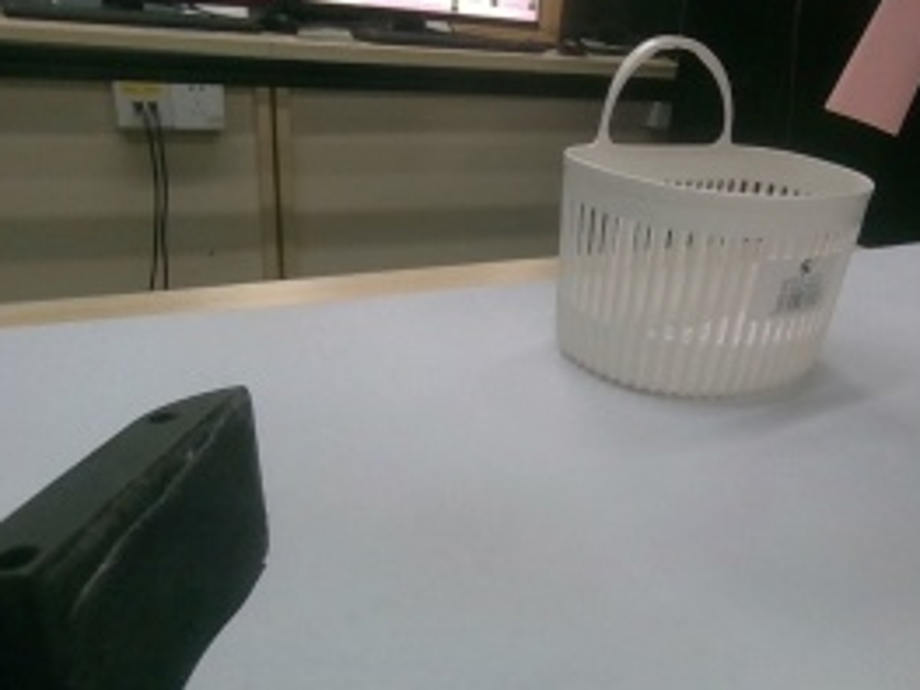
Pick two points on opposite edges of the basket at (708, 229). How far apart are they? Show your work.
Physical size ≈ 13.8 cm
Opposite edges: (563, 181), (842, 274)
Apparent size = √((842 - 563)² + (274 - 181)²) = 294 px
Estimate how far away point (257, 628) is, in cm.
21.2
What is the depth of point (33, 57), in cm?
91.6
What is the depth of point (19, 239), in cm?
125.8
